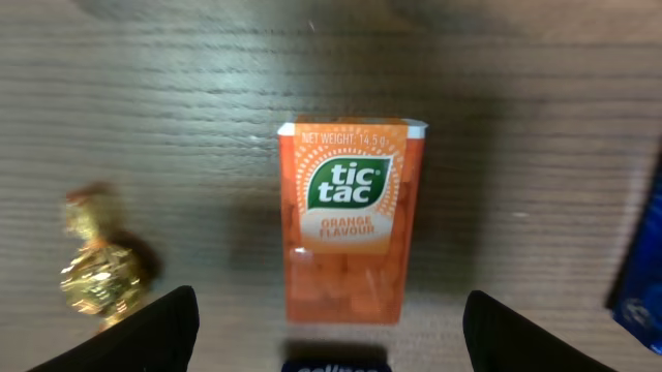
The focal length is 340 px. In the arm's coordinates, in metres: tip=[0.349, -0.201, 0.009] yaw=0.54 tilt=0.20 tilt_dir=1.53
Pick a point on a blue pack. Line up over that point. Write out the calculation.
Blue pack: pixel (640, 279)
Where the gripper would land: (323, 298)
Error right in the image ≈ 0.107 m
Error up in the image ≈ -0.001 m
Image right, in the arm's axes = (cos(yaw), sin(yaw)) = (cos(0.54), sin(0.54)) = (0.858, 0.514)
Image up, in the arm's axes = (-sin(yaw), cos(yaw)) = (-0.514, 0.858)
Move = error right · image right + error up · image up = 0.107 · (0.858, 0.514) + (-0.001) · (-0.514, 0.858) = (0.092, 0.054) m
New position = tip + move = (0.349, -0.201) + (0.092, 0.054) = (0.441, -0.147) m
Distance to move = √(0.092² + 0.054²) = 0.107 m
Lined up already (within 0.02 m)? 0.107 ≥ 0.02, so no
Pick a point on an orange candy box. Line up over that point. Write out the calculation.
Orange candy box: pixel (352, 223)
Where the gripper would land: (323, 298)
Error right in the image ≈ 0.008 m
Error up in the image ≈ 0.025 m
Image right, in the arm's axes = (cos(yaw), sin(yaw)) = (cos(0.54), sin(0.54)) = (0.858, 0.514)
Image up, in the arm's axes = (-sin(yaw), cos(yaw)) = (-0.514, 0.858)
Move = error right · image right + error up · image up = 0.008 · (0.858, 0.514) + 0.025 · (-0.514, 0.858) = (-0.006, 0.026) m
New position = tip + move = (0.349, -0.201) + (-0.006, 0.026) = (0.343, -0.175) m
Distance to move = √((-0.006)² + 0.026²) = 0.027 m
Lined up already (within 0.02 m)? 0.027 ≥ 0.02, so no
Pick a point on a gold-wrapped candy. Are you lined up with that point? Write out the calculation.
Gold-wrapped candy: pixel (98, 271)
Where the gripper would land: (323, 298)
Error right in the image ≈ -0.067 m
Error up in the image ≈ 0.010 m
Image right, in the arm's axes = (cos(yaw), sin(yaw)) = (cos(0.54), sin(0.54)) = (0.858, 0.514)
Image up, in the arm's axes = (-sin(yaw), cos(yaw)) = (-0.514, 0.858)
Move = error right · image right + error up · image up = -0.067 · (0.858, 0.514) + 0.010 · (-0.514, 0.858) = (-0.063, -0.026) m
New position = tip + move = (0.349, -0.201) + (-0.063, -0.026) = (0.286, -0.227) m
Distance to move = √((-0.063)² + (-0.026)²) = 0.068 m
Lined up (within 0.02 m)? 0.068 ≥ 0.02, so no
